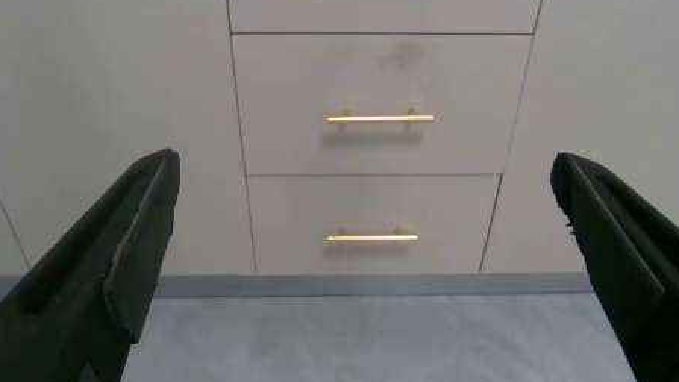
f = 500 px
> Do you think point (556, 103) or point (237, 253) is closer to the camera?
Point (556, 103)
> Give the depth of point (276, 175) relative to the camera.
About 32.1 inches
> How far into the scene is point (599, 340), counting from the camera?
About 33.7 inches
